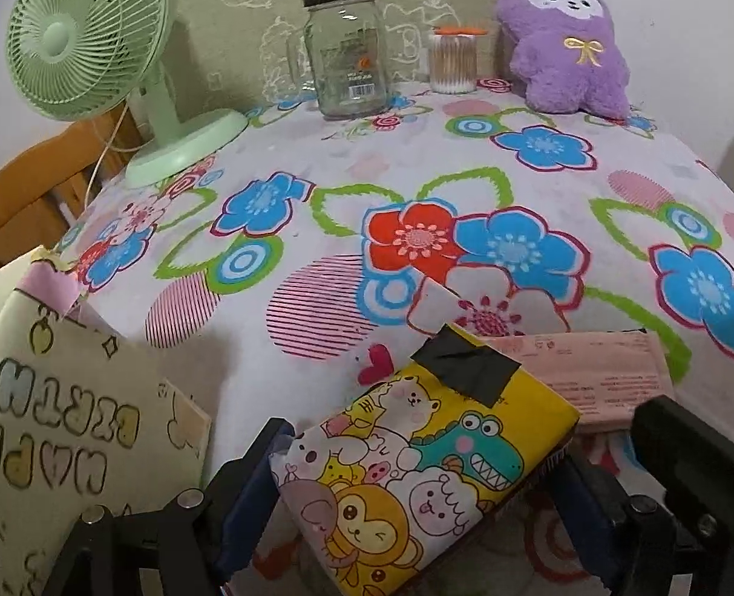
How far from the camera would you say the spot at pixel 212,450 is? 13.0cm.
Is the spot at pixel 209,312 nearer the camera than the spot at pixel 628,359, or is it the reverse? The spot at pixel 628,359.
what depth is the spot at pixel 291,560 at 9.7cm.
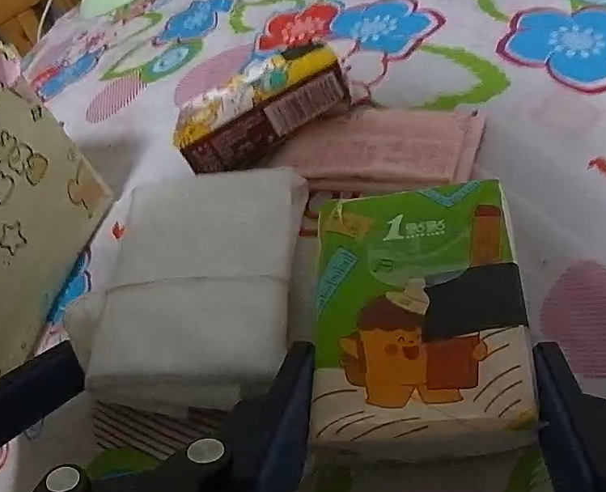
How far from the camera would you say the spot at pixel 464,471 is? 11.3cm.
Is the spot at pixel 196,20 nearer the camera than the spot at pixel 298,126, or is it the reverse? The spot at pixel 298,126.
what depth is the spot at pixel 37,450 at 16.4cm.
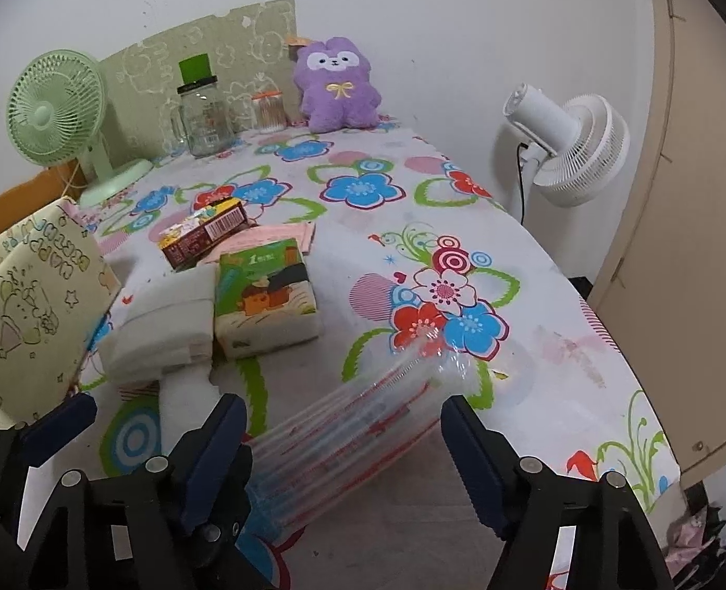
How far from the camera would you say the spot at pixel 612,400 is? 12.8cm.
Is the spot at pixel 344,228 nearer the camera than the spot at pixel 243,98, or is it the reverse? The spot at pixel 344,228.
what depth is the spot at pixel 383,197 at 28.7cm.
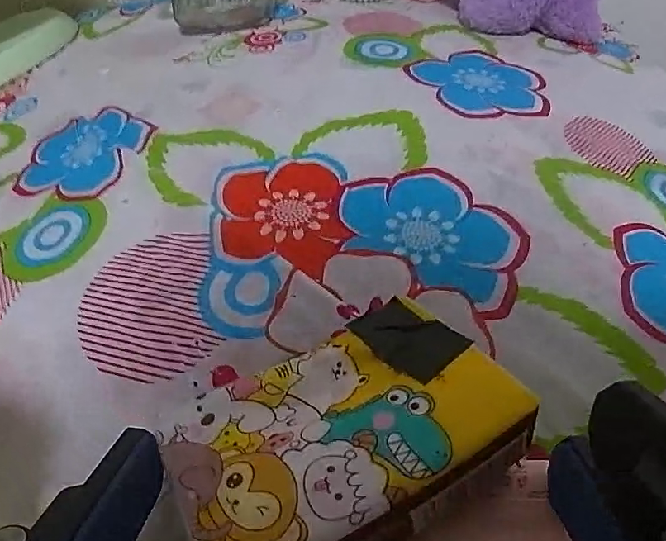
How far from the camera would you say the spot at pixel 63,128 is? 25.1cm.
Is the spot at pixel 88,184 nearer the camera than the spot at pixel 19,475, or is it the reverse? The spot at pixel 19,475.
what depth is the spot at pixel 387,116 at 23.9cm.
